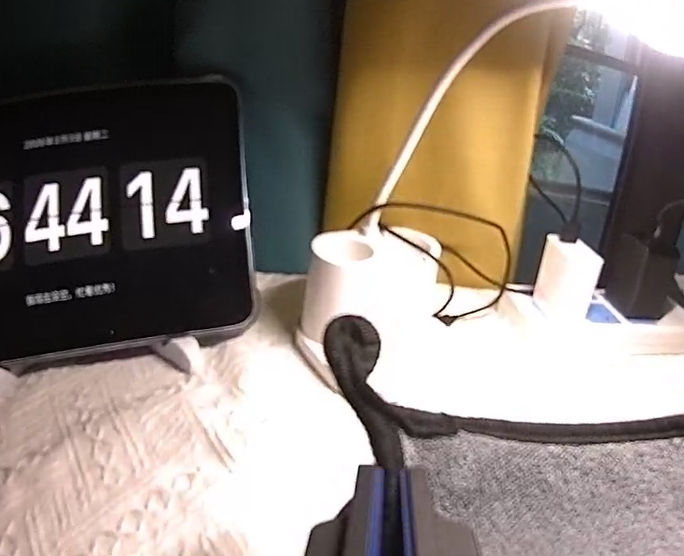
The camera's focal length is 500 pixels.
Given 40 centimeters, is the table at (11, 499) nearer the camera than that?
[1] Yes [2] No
1

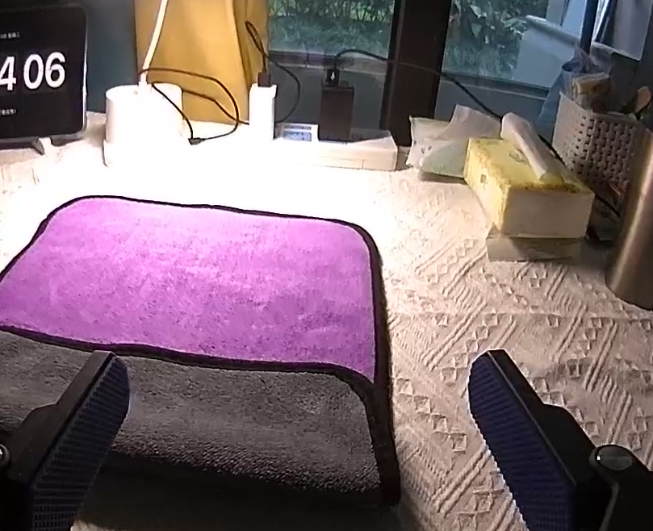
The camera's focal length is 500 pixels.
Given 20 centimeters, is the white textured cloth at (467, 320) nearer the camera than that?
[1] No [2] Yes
1

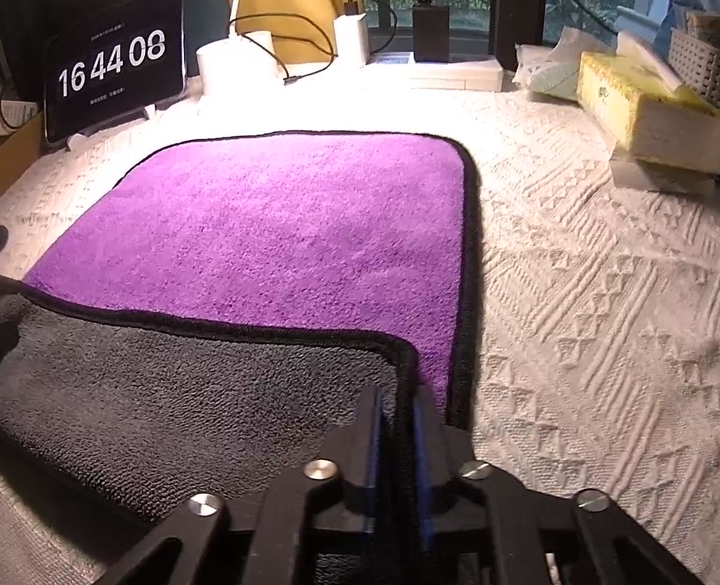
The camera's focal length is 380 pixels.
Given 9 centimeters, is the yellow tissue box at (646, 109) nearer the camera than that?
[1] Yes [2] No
2

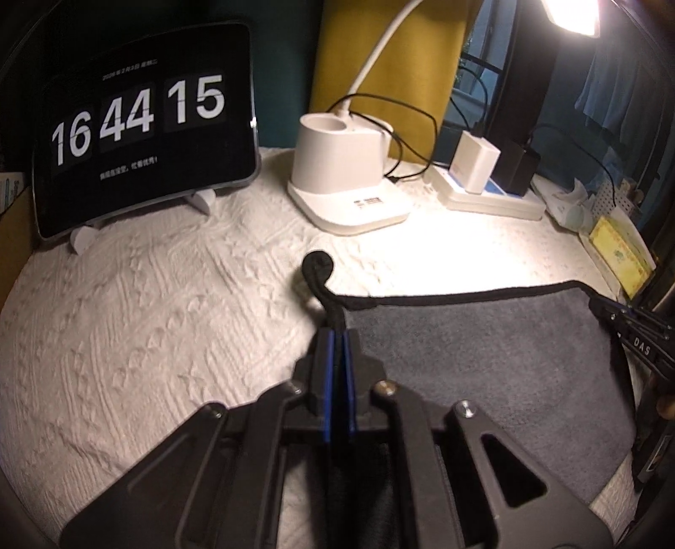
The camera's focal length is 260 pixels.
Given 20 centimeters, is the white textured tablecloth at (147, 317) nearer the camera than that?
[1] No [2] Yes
2

